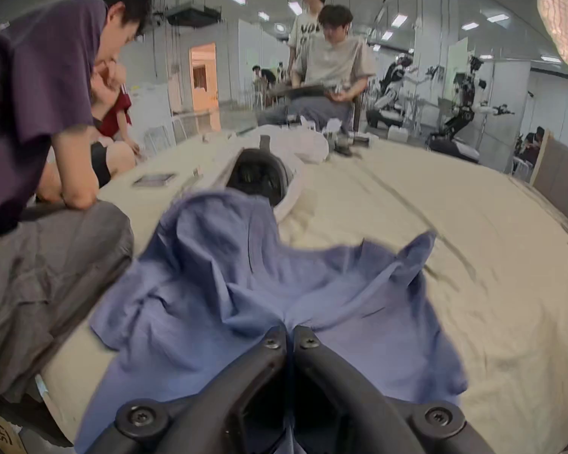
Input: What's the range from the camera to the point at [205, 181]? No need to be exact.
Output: 29 centimetres.
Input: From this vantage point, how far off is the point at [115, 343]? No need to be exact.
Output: 17 centimetres.
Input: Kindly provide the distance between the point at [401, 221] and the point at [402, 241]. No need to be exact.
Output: 6 centimetres.
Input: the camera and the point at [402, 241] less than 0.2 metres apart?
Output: No.
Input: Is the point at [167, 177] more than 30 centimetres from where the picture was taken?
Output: Yes.
